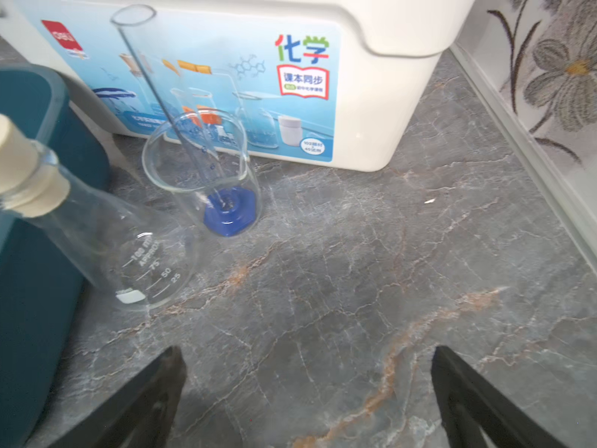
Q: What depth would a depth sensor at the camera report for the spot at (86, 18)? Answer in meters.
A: 0.137 metres from the camera.
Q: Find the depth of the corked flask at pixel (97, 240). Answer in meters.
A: 0.125 metres.
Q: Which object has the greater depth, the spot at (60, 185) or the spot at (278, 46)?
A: Looks like the spot at (278, 46).
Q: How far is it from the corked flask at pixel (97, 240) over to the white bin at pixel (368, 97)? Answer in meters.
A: ~0.161 metres
